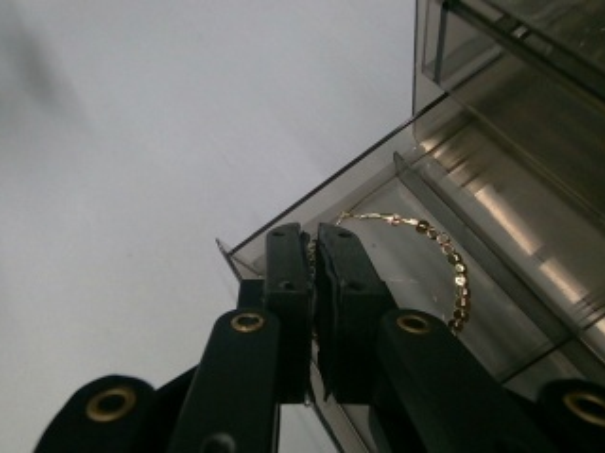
- depth order the drawer located at column 518, row 284 vs the spot at pixel column 388, row 418 - farther: The drawer located at column 518, row 284.
- depth order the spot at pixel column 12, row 425 vs the spot at pixel column 558, row 123 - farther: The spot at pixel column 12, row 425.
- depth order the spot at pixel column 543, row 257 vs the spot at pixel column 407, row 344 - farther: The spot at pixel column 543, row 257.
- the spot at pixel column 231, row 112 distance from viewpoint: 19 centimeters.
